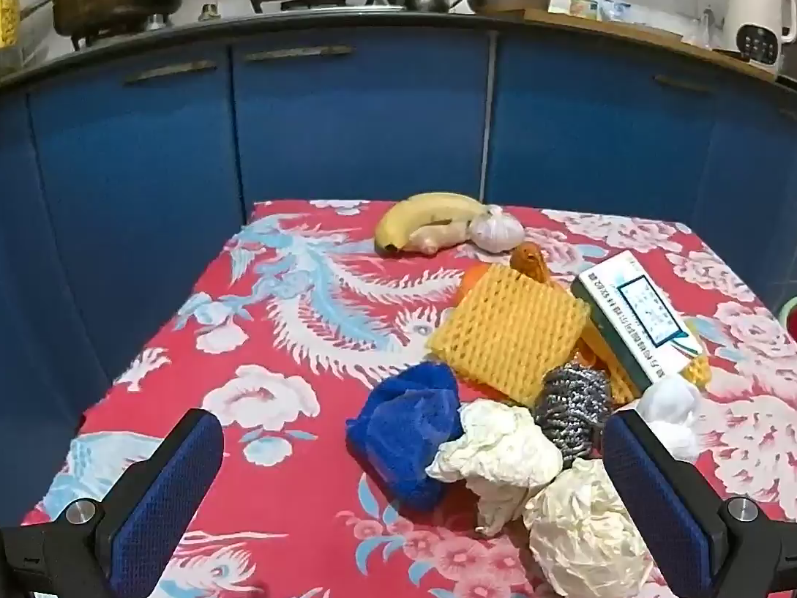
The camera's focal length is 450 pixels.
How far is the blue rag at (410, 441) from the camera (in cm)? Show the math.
True size ≈ 5.5 cm
Opposite edges: (374, 472), (458, 401)
Size in the image = √((458 − 374)² + (472 − 401)²) = 110 px
Distance = focal length × true size / size in the image = 450 × 5.5 / 110 = 22.5 cm
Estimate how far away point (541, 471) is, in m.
0.171
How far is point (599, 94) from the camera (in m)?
0.652
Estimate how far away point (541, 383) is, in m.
0.257
